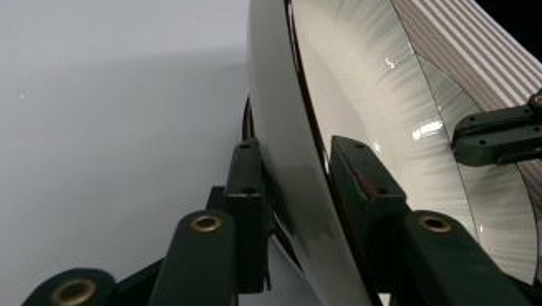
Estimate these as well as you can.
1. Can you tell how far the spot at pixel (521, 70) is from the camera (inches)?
16.4
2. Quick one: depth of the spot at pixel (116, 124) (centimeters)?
17.9
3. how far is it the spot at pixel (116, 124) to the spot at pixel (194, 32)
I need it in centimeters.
9.0
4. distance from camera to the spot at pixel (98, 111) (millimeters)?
178
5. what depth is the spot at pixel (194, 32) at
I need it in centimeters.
23.5
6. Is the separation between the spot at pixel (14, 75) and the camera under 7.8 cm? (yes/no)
No.
